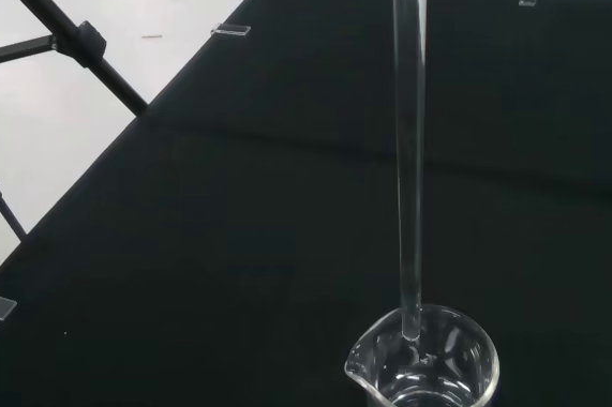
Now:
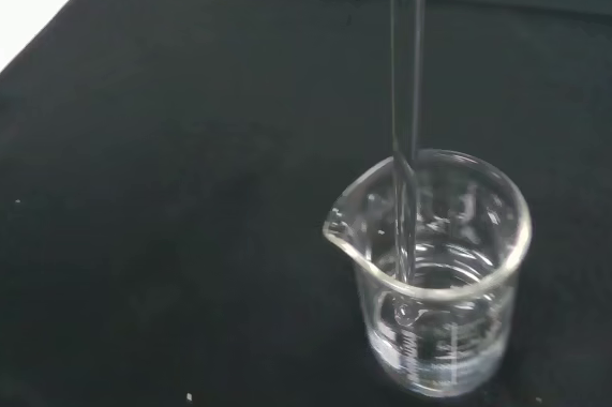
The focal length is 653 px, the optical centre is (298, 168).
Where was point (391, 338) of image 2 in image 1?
out of view
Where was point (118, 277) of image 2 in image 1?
[157, 402]
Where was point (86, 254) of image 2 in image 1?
[127, 381]
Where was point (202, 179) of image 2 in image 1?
[226, 314]
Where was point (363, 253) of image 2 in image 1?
[373, 384]
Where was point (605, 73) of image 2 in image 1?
[553, 229]
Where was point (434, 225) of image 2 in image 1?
[425, 360]
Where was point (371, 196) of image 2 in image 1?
[379, 339]
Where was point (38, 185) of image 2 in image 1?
[82, 318]
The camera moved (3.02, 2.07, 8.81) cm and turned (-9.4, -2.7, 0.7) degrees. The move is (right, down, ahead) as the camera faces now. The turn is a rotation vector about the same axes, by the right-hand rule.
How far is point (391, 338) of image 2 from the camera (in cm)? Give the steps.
Same point in image 1: out of view, so can't triangulate
Depth ≈ 26.7 cm
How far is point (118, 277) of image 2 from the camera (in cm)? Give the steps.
Same point in image 1: (157, 402)
Lens distortion: small
Corrected for the turn = (157, 402) rotated by (9.4, 2.7, -0.7) degrees = (196, 287)
Parallax in x = 196 - 118 = 78 px
Pixels from centre = 196 - 298 = -102 px
Depth = (focal length * move right - pixels from centre * move ahead) / parallax = (653 * 3.02 - (-102) * 8.81) / 78 = (1972.06 - (-898.62)) / 78 = 2870.68 / 78 = 36.8 cm
